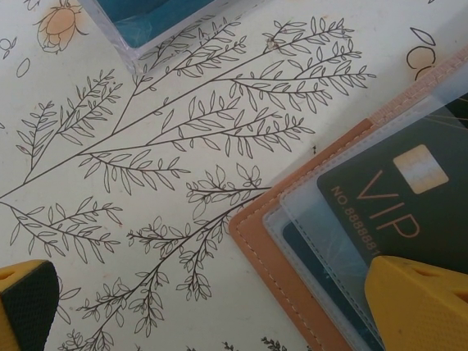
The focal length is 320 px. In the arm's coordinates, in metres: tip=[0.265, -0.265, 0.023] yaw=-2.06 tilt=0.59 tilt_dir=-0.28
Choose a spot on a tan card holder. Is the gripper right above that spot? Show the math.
Tan card holder: at (290, 269)
Going straight down, the gripper lands at: (218, 263)
Gap right in the image ≈ 0.024 m
Gap up in the image ≈ -0.002 m
Image right, in the arm's axes = (cos(yaw), sin(yaw)) = (cos(-2.06), sin(-2.06)) = (-0.470, -0.883)
Image up, in the arm's axes = (-sin(yaw), cos(yaw)) = (0.883, -0.470)
Move = gap right · image right + gap up · image up = 0.024 · (-0.470, -0.883) + (-0.002) · (0.883, -0.470) = (-0.013, -0.020) m
New position = tip + move = (0.265, -0.265) + (-0.013, -0.020) = (0.252, -0.285) m
Length of the move = √((-0.013)² + (-0.020)²) = 0.024 m
Lined up (within 0.02 m)? 0.024 ≥ 0.02, so no
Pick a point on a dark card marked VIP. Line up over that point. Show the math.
Dark card marked VIP: at (405, 195)
Going straight down, the gripper lands at: (218, 263)
Gap right in the image ≈ 0.057 m
Gap up in the image ≈ 0.021 m
Image right, in the arm's axes = (cos(yaw), sin(yaw)) = (cos(-2.06), sin(-2.06)) = (-0.470, -0.883)
Image up, in the arm's axes = (-sin(yaw), cos(yaw)) = (0.883, -0.470)
Move = gap right · image right + gap up · image up = 0.057 · (-0.470, -0.883) + 0.021 · (0.883, -0.470) = (-0.008, -0.060) m
New position = tip + move = (0.265, -0.265) + (-0.008, -0.060) = (0.257, -0.325) m
Length of the move = √((-0.008)² + (-0.060)²) = 0.061 m
Lined up before moving (within 0.02 m)? 0.061 ≥ 0.02, so no
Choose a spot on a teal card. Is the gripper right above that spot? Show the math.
Teal card: at (316, 255)
Going straight down, the gripper lands at: (218, 263)
Gap right in the image ≈ 0.031 m
Gap up in the image ≈ 0.003 m
Image right, in the arm's axes = (cos(yaw), sin(yaw)) = (cos(-2.06), sin(-2.06)) = (-0.470, -0.883)
Image up, in the arm's axes = (-sin(yaw), cos(yaw)) = (0.883, -0.470)
Move = gap right · image right + gap up · image up = 0.031 · (-0.470, -0.883) + 0.003 · (0.883, -0.470) = (-0.012, -0.029) m
New position = tip + move = (0.265, -0.265) + (-0.012, -0.029) = (0.253, -0.294) m
Length of the move = √((-0.012)² + (-0.029)²) = 0.031 m
Lined up (within 0.02 m)? 0.031 ≥ 0.02, so no
